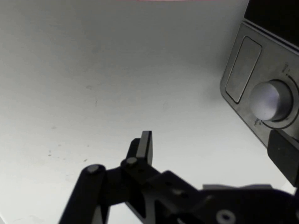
<question>Width across the knob seen at (270,101), please. (Unit: metres) Digits only.</question>
<answer>0.031</answer>
